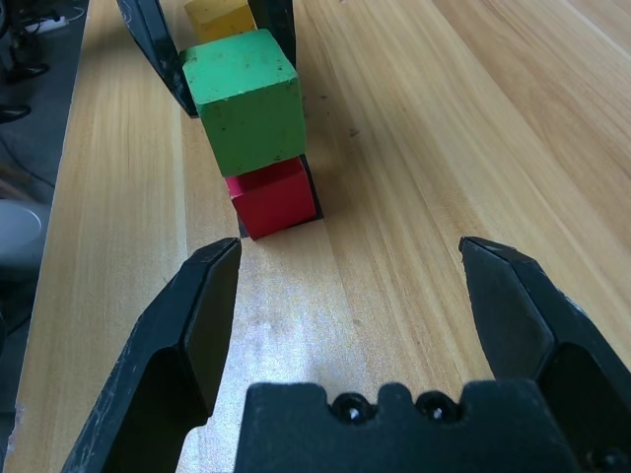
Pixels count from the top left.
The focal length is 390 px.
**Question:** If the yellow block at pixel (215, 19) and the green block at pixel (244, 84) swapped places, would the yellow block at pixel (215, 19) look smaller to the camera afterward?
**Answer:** No

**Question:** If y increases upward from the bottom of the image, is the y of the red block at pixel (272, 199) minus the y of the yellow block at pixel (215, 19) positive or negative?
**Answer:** Negative

